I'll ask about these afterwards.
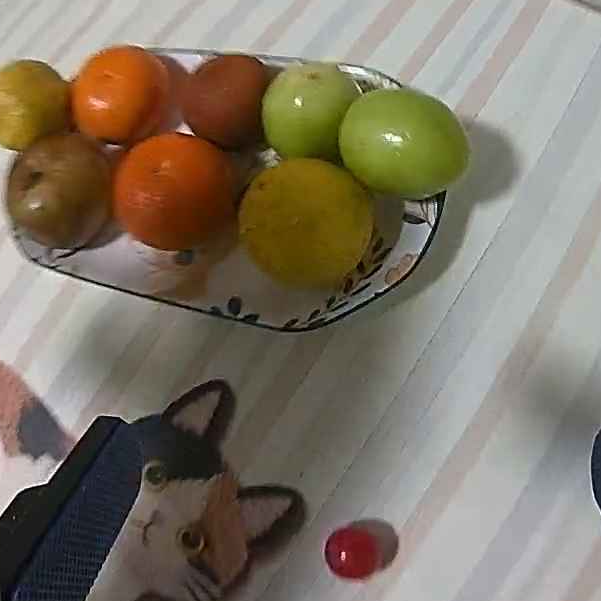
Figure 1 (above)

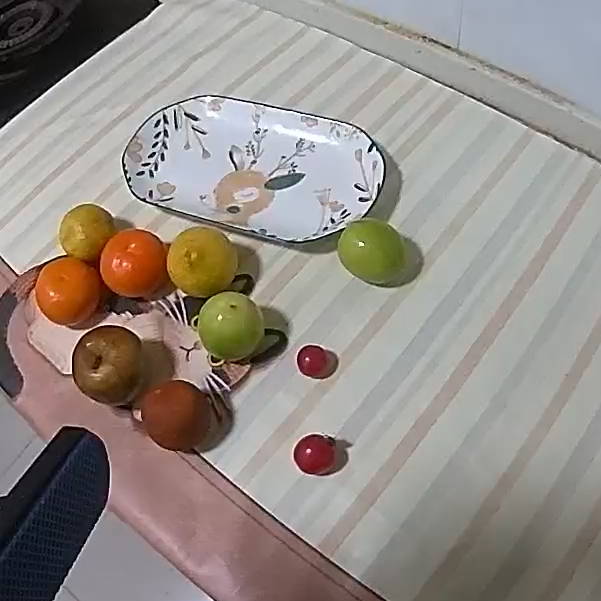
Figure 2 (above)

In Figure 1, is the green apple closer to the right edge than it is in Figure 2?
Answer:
yes
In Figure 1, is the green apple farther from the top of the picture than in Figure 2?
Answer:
no
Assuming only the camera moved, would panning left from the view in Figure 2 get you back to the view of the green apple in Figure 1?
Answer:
yes
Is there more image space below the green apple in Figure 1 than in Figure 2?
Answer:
yes
